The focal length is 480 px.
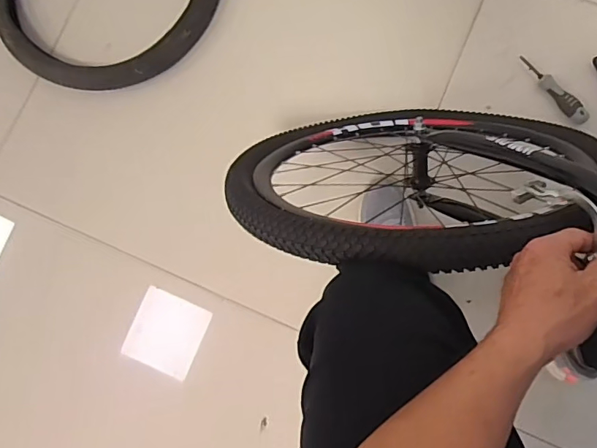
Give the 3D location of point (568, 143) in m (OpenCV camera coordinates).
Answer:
(0.403, -0.119, 0.652)

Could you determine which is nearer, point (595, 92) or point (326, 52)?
point (595, 92)

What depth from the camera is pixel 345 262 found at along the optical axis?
0.46 meters

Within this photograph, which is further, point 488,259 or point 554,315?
point 488,259

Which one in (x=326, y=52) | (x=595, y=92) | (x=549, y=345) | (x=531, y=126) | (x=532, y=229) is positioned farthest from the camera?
(x=326, y=52)

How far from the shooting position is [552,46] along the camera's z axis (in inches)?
33.08

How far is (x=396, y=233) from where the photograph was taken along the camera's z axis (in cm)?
44.4

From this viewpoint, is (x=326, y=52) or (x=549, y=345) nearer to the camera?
(x=549, y=345)

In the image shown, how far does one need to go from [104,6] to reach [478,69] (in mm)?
770

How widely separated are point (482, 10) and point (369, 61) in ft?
0.81

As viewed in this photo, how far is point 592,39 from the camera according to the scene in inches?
32.32

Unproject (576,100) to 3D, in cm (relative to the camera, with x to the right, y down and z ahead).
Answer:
(50.7, -22.4, 78.9)

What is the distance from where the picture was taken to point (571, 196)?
41.4cm

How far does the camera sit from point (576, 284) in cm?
34.1

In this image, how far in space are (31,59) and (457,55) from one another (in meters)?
0.86

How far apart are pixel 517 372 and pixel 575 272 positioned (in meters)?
0.10

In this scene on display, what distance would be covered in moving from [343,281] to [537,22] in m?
0.73

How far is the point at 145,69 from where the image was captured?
97.9 centimetres

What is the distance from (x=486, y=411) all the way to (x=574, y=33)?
32.37 inches

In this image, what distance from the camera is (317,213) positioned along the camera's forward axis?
21.21 inches

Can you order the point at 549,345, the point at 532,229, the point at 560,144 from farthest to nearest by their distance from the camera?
the point at 560,144 → the point at 532,229 → the point at 549,345

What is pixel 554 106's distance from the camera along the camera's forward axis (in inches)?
31.71

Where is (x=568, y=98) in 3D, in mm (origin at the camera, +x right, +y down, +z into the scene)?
(491, -228, 791)
